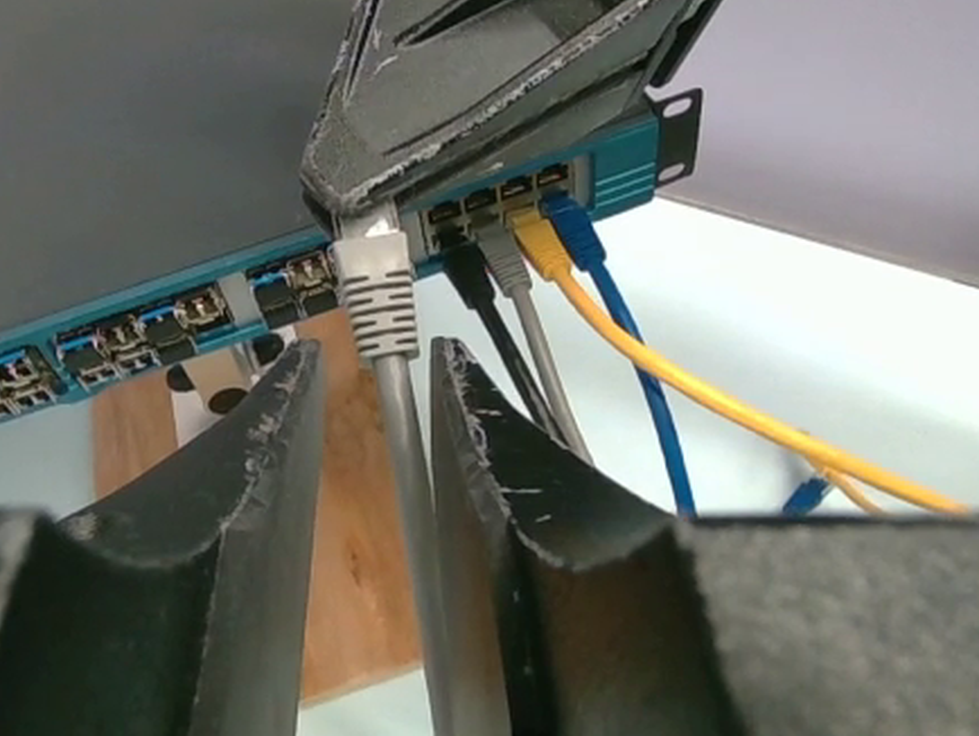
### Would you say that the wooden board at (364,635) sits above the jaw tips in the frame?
No.

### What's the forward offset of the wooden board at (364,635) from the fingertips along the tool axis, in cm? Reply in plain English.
The along-axis distance from the fingertips to the wooden board at (364,635) works out to 7.3 centimetres.

